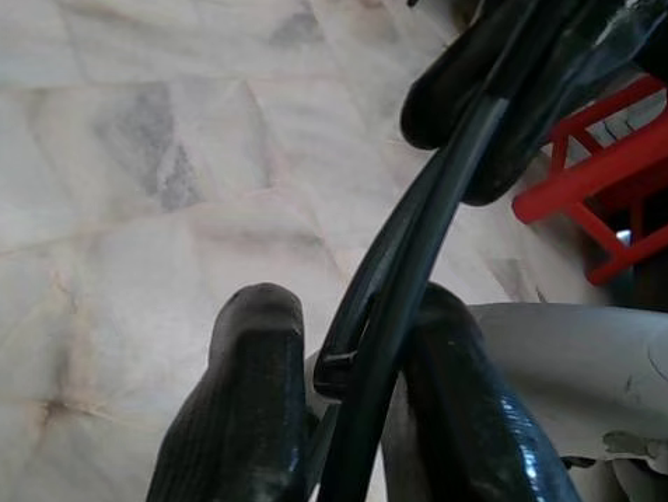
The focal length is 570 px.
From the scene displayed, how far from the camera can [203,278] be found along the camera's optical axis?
865 mm

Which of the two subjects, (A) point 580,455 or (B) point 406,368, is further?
(A) point 580,455

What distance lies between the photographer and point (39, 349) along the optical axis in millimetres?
708

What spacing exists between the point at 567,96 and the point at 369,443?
81mm

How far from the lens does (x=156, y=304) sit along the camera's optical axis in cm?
81.0

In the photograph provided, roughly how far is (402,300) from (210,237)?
851mm

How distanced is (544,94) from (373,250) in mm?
43

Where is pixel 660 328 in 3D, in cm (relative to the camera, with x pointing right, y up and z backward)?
(15.9, -3.8, -28.8)

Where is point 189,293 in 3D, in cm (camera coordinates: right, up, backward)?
(-21.7, -6.4, -84.4)

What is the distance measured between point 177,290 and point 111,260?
104 mm

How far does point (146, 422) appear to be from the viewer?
2.417ft

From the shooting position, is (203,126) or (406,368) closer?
(406,368)

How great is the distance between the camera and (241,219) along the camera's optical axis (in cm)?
94.6

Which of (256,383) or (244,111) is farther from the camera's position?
(244,111)

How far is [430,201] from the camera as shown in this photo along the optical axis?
0.275ft

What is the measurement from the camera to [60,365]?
0.712m

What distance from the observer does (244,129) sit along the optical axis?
40.61 inches
